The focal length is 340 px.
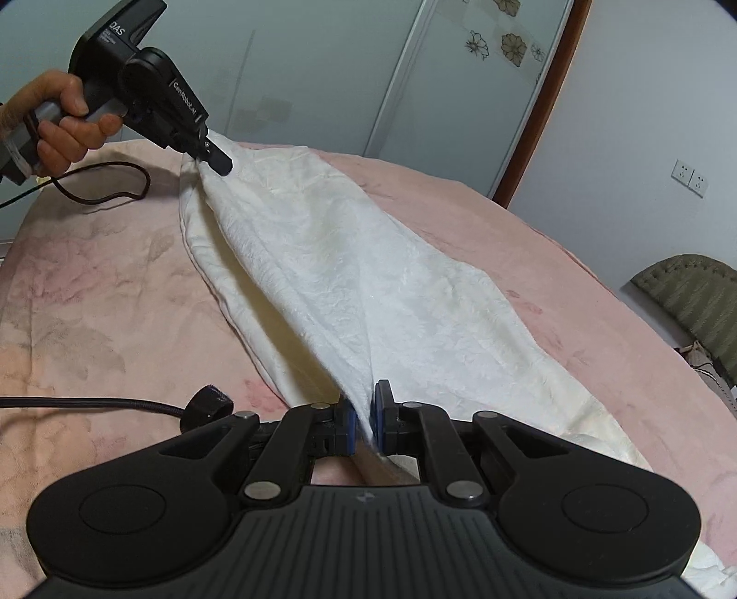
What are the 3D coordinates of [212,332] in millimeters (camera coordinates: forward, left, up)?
(192, 95, -13)

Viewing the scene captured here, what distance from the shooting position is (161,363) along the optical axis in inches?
6.32

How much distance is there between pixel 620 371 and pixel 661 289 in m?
1.052

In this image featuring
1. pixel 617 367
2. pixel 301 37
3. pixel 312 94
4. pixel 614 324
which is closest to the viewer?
pixel 617 367

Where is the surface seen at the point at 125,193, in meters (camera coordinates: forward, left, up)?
(0.284, 0.263, 0.126)

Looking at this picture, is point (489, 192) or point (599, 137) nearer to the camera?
point (599, 137)

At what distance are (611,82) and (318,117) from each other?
4.337 ft

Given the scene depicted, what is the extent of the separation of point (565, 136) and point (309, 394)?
1648 mm

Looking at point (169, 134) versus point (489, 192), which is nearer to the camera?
point (169, 134)

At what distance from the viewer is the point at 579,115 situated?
3.807 ft

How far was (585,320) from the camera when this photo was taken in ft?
1.385

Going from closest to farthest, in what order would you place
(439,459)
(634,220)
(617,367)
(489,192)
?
1. (439,459)
2. (617,367)
3. (634,220)
4. (489,192)

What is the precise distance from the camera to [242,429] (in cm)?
8.0

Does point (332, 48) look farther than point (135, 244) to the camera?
Yes

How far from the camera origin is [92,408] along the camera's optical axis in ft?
0.397

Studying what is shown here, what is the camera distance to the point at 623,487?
0.158ft

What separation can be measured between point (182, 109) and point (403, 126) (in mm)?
960

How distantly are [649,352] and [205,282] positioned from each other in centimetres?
61.8

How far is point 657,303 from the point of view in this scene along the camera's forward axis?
1.014 metres

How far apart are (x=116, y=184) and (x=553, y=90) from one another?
1.690 metres

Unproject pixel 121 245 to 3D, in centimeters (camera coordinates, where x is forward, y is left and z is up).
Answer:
(22.5, 20.4, 5.3)

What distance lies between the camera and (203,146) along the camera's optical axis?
0.953ft

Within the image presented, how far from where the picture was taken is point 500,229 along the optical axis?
0.599 m
